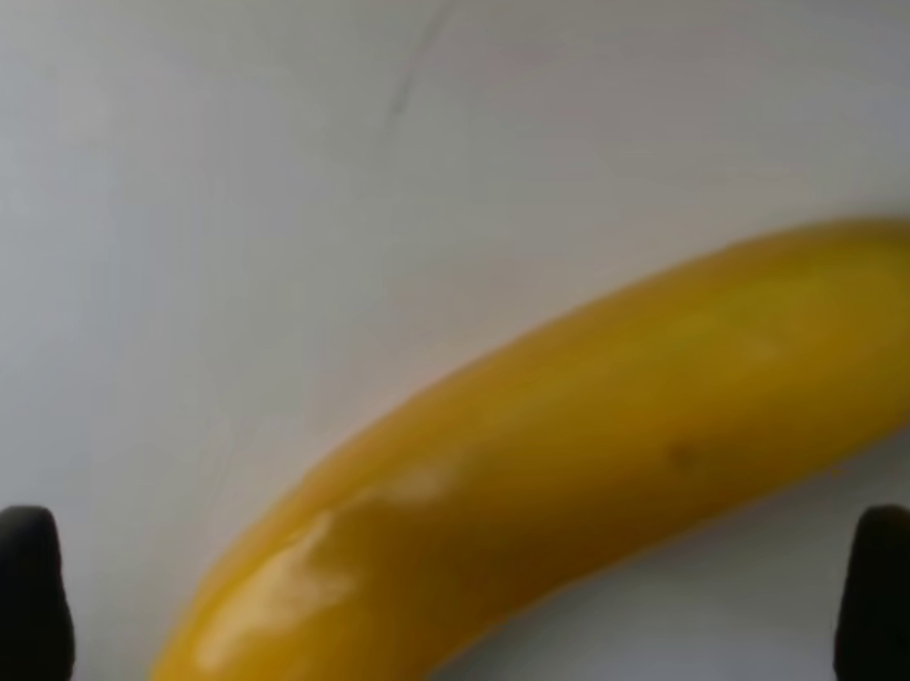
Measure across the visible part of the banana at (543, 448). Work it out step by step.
Physical size: about 3.3 cm
Opposite edges: (494, 354), (605, 564)
Size in the image = sqrt((605 - 494)^2 + (564 - 354)^2) = 238 px
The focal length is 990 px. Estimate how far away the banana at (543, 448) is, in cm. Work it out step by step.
Depth = focal length * physical size / size in the image = 990 * 3.3 / 238 = 13.7 cm
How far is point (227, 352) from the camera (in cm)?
17.2
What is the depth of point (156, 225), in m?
0.170
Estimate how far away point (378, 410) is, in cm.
16.9
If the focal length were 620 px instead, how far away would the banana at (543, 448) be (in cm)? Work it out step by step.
Depth = focal length * physical size / size in the image = 620 * 3.3 / 238 = 8.6 cm
